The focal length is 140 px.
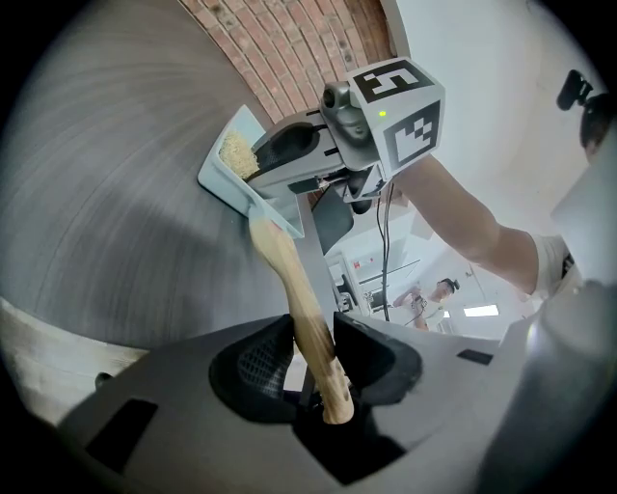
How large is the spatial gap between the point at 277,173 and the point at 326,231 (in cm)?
91.4

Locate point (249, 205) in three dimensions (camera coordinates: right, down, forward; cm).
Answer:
(-6.3, -4.1, 13.8)

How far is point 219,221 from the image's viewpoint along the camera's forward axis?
0.385ft

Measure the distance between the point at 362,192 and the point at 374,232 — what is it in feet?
4.406

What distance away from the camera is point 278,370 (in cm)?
7.4

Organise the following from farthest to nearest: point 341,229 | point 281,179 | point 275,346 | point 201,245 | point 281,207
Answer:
point 341,229, point 281,207, point 281,179, point 201,245, point 275,346

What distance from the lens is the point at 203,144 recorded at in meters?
0.118

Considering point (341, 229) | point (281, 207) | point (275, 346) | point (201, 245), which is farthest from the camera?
point (341, 229)

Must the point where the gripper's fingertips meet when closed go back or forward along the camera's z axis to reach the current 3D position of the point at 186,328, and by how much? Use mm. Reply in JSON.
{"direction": "back", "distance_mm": 51}

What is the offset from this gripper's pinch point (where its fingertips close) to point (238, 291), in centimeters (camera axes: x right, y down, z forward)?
(-6.8, -1.5, 0.1)

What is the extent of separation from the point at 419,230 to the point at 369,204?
653mm

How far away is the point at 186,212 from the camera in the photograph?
86mm

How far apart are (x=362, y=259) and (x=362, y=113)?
189.8cm

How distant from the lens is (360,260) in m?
1.849

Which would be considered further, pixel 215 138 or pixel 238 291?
pixel 215 138

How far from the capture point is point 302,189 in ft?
0.444

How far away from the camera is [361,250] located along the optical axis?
1632mm

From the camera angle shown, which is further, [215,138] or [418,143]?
[215,138]

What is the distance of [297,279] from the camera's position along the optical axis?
0.338ft

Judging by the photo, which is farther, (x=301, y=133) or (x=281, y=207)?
(x=281, y=207)

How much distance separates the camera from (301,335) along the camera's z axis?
0.090m

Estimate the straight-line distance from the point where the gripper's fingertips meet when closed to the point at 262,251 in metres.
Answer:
0.067

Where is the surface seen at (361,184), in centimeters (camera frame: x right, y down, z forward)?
(4.7, -5.8, 12.9)

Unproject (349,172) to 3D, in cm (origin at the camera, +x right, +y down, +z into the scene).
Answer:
(3.8, -7.4, 13.4)

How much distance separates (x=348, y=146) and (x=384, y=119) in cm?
4.0

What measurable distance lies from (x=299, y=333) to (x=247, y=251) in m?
0.094

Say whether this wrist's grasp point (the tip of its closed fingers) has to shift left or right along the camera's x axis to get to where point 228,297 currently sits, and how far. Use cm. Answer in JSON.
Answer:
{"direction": "left", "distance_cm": 7.1}
